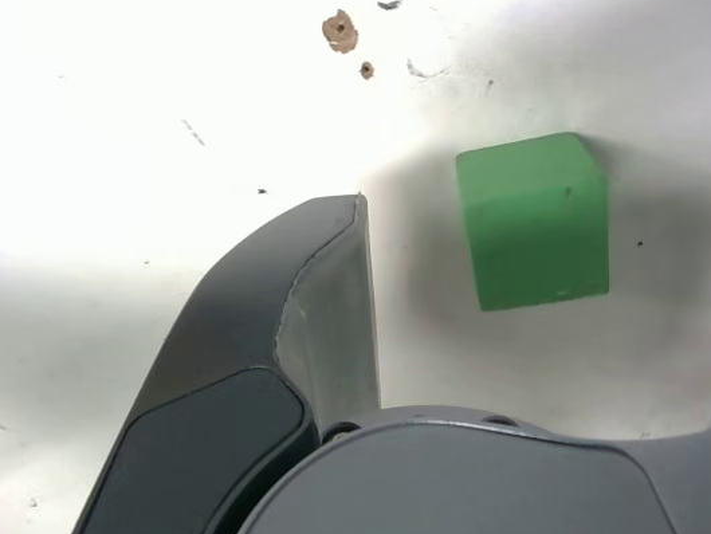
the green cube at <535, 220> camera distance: 0.151 m
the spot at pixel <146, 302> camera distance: 0.237 m
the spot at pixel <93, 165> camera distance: 0.201 m
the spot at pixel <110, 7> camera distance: 0.168 m
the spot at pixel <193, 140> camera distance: 0.191 m
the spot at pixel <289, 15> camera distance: 0.163 m
